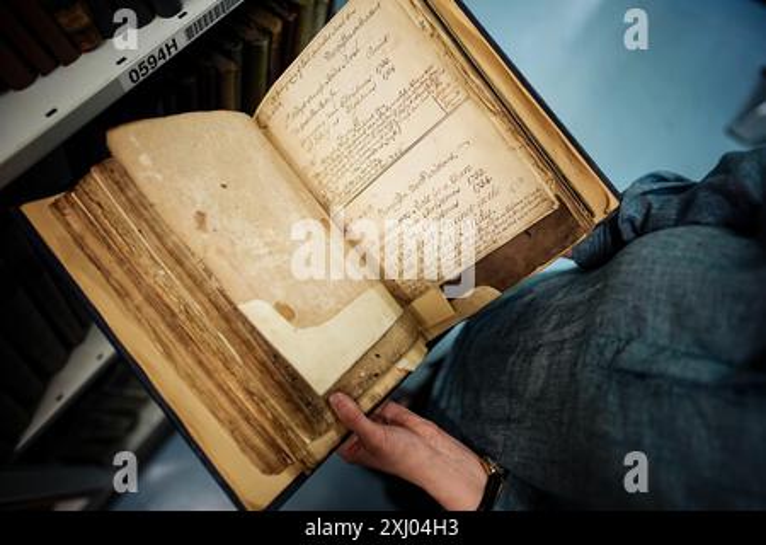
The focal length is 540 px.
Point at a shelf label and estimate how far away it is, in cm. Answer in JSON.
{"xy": [150, 63], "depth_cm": 57.9}
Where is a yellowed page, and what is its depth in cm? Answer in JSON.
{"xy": [252, 235], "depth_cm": 52.1}
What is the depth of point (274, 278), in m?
0.52
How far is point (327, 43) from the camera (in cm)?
52.7
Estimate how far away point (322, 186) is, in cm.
56.1
